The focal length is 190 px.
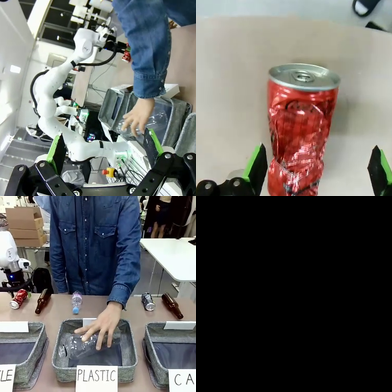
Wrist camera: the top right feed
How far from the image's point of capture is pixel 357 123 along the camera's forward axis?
0.16 m

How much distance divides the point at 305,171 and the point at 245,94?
0.270 feet

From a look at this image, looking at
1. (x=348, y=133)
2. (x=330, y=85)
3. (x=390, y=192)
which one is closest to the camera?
(x=390, y=192)

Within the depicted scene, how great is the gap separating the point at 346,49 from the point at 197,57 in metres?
0.12

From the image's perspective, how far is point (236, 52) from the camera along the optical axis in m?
0.14

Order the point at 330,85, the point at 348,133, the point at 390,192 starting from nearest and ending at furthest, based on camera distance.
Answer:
the point at 390,192 → the point at 330,85 → the point at 348,133

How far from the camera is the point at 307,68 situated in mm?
134

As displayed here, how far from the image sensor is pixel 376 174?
0.11 metres

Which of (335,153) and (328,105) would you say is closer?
(328,105)

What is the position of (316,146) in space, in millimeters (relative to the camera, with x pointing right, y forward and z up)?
(15, 127, -34)

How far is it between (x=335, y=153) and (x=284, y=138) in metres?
0.07

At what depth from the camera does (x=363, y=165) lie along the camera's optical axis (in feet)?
0.59

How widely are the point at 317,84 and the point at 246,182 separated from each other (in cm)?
7.2

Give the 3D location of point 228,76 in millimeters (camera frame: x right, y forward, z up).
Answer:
(-55, 154, 19)

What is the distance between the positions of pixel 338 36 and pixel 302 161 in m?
0.10

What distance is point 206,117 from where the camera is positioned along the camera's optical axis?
16.9 centimetres

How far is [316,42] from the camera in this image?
0.14 meters

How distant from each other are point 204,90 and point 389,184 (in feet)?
0.53

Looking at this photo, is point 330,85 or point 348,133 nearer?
point 330,85

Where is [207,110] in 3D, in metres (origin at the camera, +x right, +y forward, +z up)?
(-0.082, 0.166, -0.011)

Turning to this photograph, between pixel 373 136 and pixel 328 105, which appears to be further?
pixel 373 136

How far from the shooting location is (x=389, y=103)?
0.16m

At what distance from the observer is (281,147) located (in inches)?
4.97
